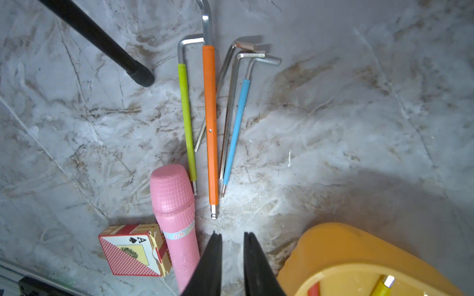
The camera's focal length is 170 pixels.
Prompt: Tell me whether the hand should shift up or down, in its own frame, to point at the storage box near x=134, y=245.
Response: Go down.

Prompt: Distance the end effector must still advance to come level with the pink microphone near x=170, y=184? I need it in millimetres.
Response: Something like 70 mm.

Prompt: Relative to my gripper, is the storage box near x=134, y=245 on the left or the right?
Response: Left, no doubt.

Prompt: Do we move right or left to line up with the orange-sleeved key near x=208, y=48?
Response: I'd say left.

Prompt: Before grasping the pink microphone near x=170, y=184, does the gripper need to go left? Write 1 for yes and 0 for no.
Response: 1

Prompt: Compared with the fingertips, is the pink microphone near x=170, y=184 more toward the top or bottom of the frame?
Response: The pink microphone near x=170, y=184 is closer to the top edge than the fingertips.

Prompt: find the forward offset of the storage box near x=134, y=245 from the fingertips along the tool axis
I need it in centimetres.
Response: I'd say 8.1 cm.

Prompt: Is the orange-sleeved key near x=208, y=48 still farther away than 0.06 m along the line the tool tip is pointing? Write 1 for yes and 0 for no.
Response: 1

